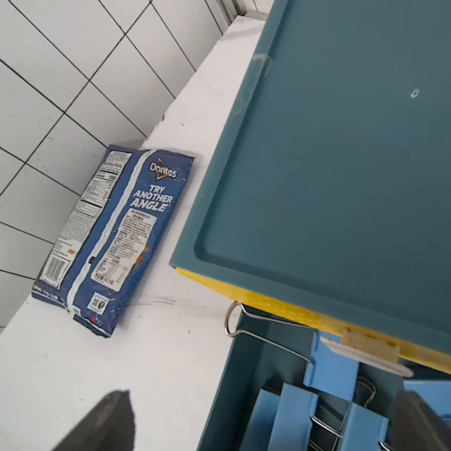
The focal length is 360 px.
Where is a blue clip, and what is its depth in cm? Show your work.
Pixel: (297, 402)
Endpoints: (272, 428), (309, 436)
Apparent span = sqrt((309 - 272)^2 + (436 - 428)^2) = 38 px
True span: about 2.5 cm
Distance from the camera = focal length * true span / apparent span = 360 * 2.5 / 38 = 23.7 cm
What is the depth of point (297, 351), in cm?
27.0
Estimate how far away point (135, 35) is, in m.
0.525
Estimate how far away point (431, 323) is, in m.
0.123
